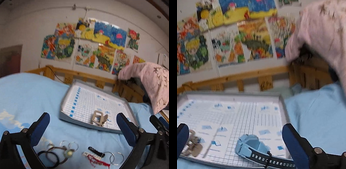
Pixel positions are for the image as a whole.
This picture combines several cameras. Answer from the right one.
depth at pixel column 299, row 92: 0.913 m
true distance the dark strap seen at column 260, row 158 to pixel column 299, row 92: 0.816 m
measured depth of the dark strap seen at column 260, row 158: 0.155 m
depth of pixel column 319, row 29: 0.386 m
